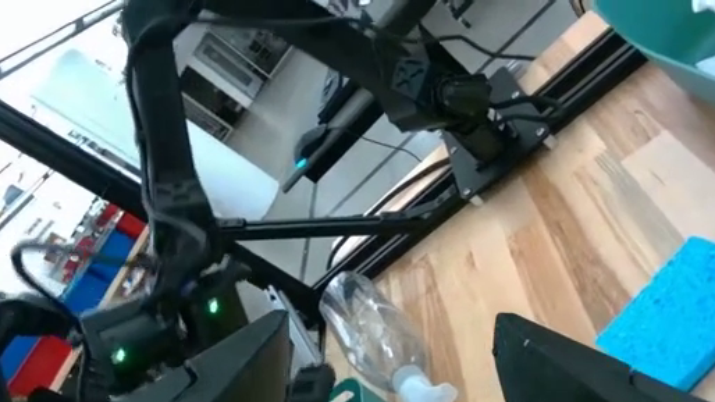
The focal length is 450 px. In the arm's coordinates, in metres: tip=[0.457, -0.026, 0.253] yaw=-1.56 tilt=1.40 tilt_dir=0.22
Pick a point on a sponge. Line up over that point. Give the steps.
Sponge: at (689, 317)
Spot straight below the gripper: below the picture
Error right in the picture ≈ 0.042 m
Error up in the picture ≈ 0.136 m
Picture right, in the arm's axes = (cos(yaw), sin(yaw)) = (cos(-1.56), sin(-1.56)) = (0.011, -1.000)
Picture up, in the arm's axes = (-sin(yaw), cos(yaw)) = (1.000, 0.011)
Move = error right × picture right + error up × picture up = 0.042 × (0.011, -1.000) + 0.136 × (1.000, 0.011) = (0.136, -0.041) m
New position = tip + move = (0.457, -0.026) + (0.136, -0.041) = (0.593, -0.067) m
Length of the move = √(0.136² + (-0.041)²) = 0.142 m
Lined up to begin with (within 0.02 m)? 0.142 ≥ 0.02, so no
